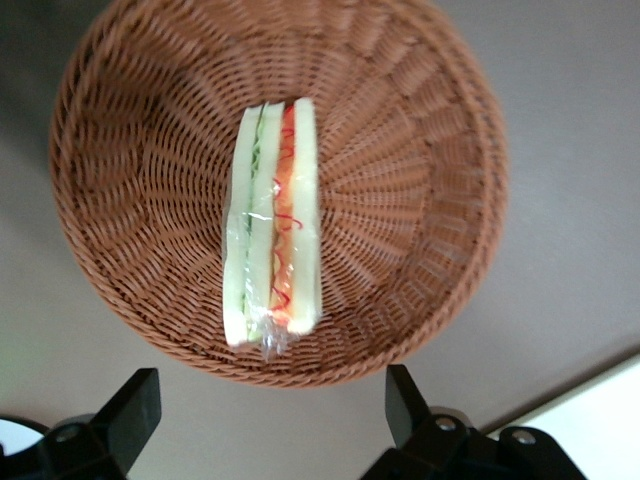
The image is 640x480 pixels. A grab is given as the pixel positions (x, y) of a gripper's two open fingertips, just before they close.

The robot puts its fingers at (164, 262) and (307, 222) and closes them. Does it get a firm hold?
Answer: No

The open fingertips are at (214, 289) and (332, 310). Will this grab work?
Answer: Yes

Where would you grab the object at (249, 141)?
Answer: [[200, 278], [348, 244]]

